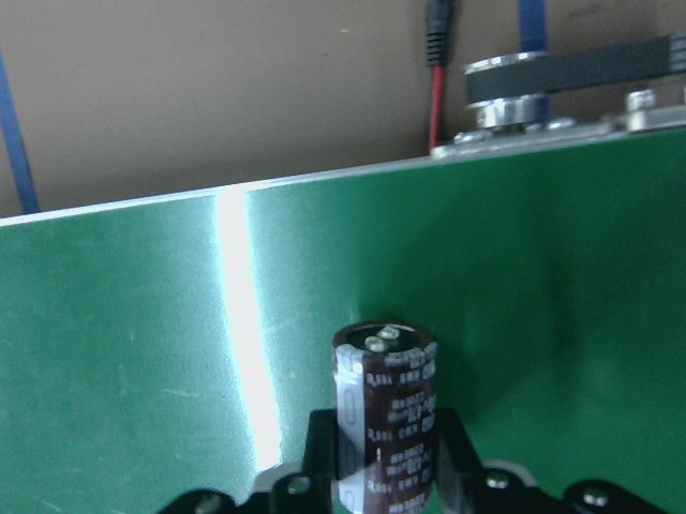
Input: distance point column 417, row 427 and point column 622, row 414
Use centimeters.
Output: It comes to 6.8 centimeters.
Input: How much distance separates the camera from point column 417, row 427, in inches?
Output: 5.4 inches, roughly.
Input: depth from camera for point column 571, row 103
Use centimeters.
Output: The camera is 19.4 centimeters from point column 571, row 103.
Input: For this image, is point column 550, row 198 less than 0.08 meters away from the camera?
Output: nope
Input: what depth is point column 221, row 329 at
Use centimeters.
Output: Its depth is about 17.2 centimeters.
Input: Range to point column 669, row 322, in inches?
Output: Approximately 5.7 inches.
